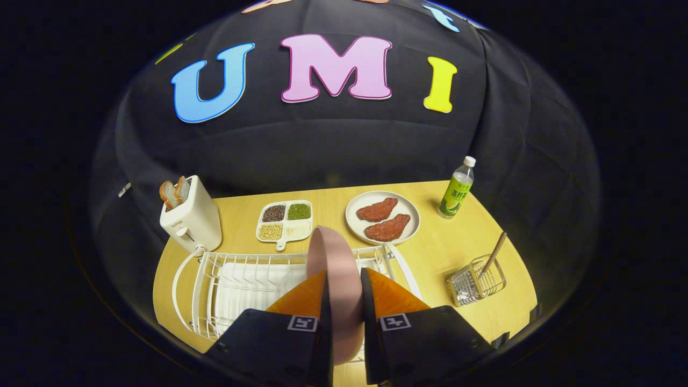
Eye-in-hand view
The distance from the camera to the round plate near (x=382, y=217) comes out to 449 millimetres.
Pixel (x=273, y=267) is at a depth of 328 millimetres.
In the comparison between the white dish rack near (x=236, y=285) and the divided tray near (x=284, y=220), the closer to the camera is the white dish rack.
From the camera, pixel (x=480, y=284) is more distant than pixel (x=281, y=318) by 139 millimetres.
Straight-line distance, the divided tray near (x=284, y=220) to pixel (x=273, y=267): 151 millimetres.
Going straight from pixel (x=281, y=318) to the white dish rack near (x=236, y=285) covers 333 millimetres.
